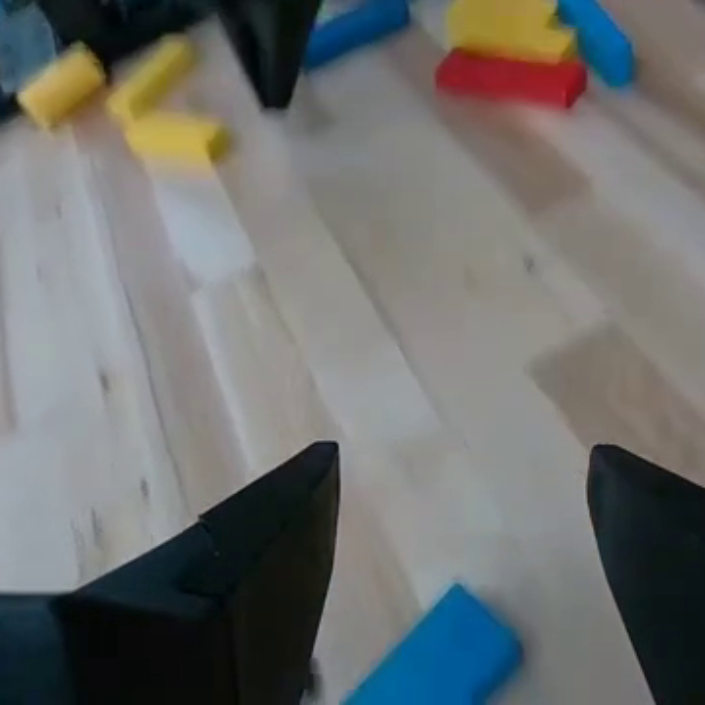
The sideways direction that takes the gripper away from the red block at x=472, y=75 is left.
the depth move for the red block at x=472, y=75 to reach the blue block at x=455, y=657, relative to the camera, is closer
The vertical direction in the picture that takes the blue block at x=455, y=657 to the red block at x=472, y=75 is up.
